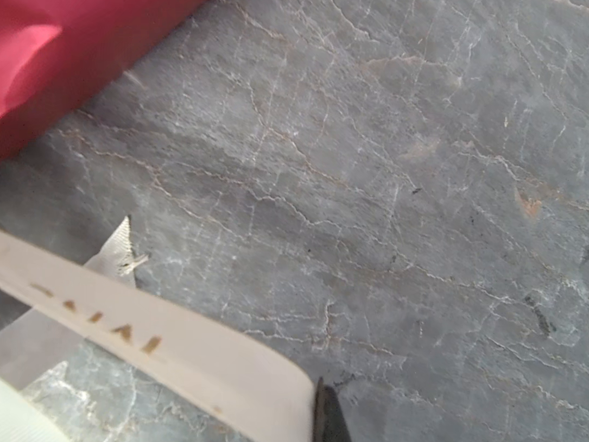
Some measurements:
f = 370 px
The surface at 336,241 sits 17.9 cm from the camera.
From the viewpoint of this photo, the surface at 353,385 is 17.8 cm away.
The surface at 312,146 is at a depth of 17.9 cm.
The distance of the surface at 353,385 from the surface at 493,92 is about 17.4 cm.
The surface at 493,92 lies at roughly 20.9 cm from the camera.
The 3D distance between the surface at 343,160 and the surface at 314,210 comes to 2.9 cm.
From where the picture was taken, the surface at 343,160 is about 18.3 cm away.
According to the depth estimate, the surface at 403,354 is 18.6 cm from the camera.
